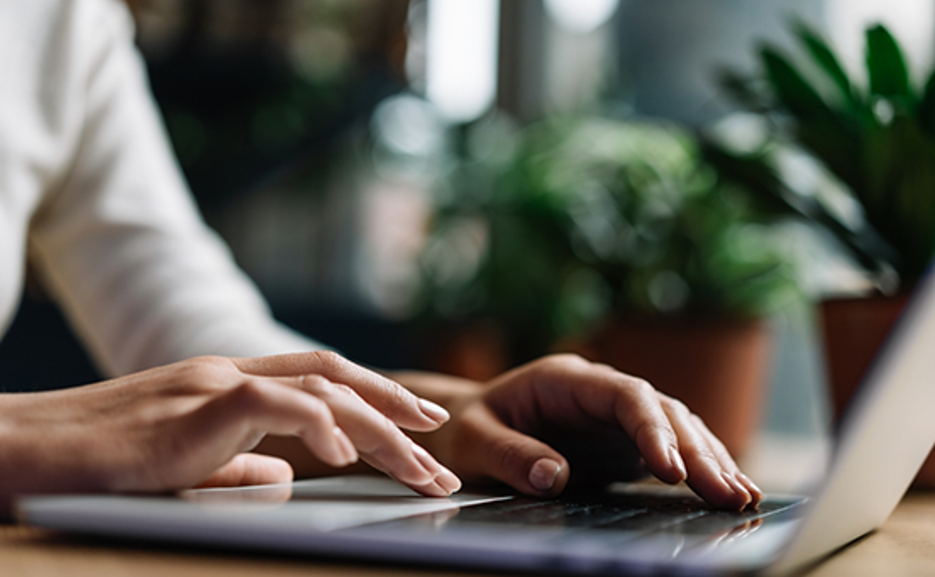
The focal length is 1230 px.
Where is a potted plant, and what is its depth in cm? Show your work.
Position in the image: (614, 259)
Endpoints: (451, 181), (766, 334)
Size in the image = sqrt((766 - 451)^2 + (334 - 181)^2) = 350 px
Physical size ≈ 26.2 cm
Distance from the camera = focal length * physical size / size in the image = 1230 * 26.2 / 350 = 92.1 cm
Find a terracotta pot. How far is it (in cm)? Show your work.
Position in the image: (697, 368)
Endpoints: (603, 329), (763, 395)
Size in the image = sqrt((763 - 603)^2 + (395 - 329)^2) = 173 px
Physical size ≈ 11.9 cm
Distance from the camera = focal length * physical size / size in the image = 1230 * 11.9 / 173 = 84.6 cm
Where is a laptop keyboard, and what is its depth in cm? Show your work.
Position in the image: (617, 513)
Endpoints: (451, 520), (793, 506)
Size in the image = sqrt((793 - 451)^2 + (520 - 506)^2) = 342 px
Physical size ≈ 12.0 cm
Distance from the camera = focal length * physical size / size in the image = 1230 * 12.0 / 342 = 43.2 cm
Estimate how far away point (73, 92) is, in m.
0.697
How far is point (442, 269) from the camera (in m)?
1.266
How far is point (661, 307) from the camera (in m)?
0.883
